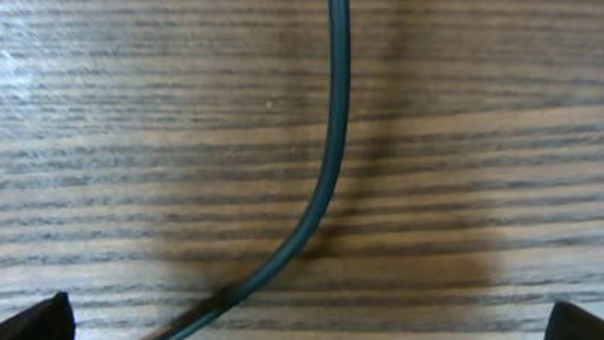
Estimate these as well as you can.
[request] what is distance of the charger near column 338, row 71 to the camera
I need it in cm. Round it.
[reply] 10
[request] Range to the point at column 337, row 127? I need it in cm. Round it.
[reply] 10
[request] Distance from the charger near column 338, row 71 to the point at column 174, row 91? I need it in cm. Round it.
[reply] 4
